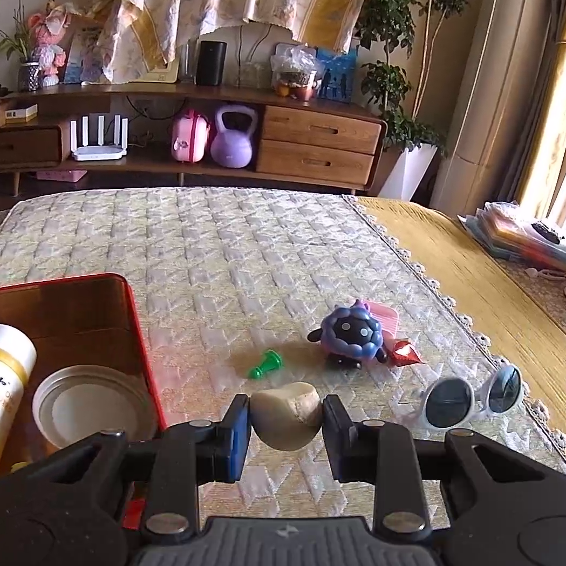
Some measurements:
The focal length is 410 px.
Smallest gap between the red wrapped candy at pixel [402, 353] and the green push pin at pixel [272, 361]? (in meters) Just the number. 0.090
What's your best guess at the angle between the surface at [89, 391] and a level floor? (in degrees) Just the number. 11
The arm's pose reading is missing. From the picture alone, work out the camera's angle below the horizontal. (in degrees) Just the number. 33
